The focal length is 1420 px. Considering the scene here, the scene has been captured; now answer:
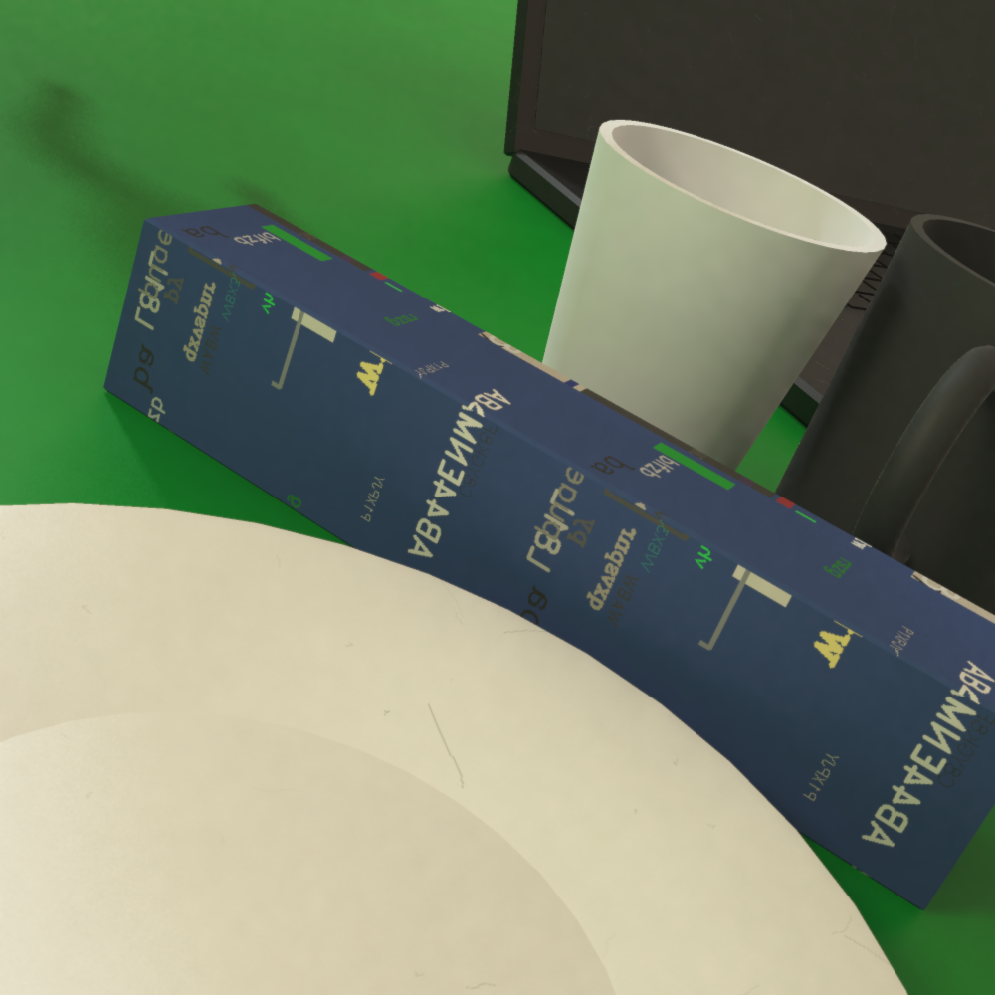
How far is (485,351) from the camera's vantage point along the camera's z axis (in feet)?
0.993

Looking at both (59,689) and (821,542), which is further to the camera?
(821,542)

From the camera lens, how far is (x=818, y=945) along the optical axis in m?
0.218

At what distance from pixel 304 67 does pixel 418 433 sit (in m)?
0.412

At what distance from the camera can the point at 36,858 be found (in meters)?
0.194

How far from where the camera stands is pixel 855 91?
0.706 m

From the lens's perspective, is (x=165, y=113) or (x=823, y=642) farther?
(x=165, y=113)

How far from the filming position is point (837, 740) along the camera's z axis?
0.257 metres

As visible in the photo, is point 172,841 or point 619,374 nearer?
point 172,841

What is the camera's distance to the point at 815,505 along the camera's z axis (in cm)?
35.7

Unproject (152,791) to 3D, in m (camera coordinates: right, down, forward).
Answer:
(-0.051, 0.044, 0.212)

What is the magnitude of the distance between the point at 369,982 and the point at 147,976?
1.19 inches

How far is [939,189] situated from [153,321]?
21.71 inches

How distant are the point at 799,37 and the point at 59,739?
57.2 cm

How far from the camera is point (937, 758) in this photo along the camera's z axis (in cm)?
24.9

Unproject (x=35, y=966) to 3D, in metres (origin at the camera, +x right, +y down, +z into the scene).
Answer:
(-0.058, 0.059, 0.179)

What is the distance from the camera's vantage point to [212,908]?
197 millimetres
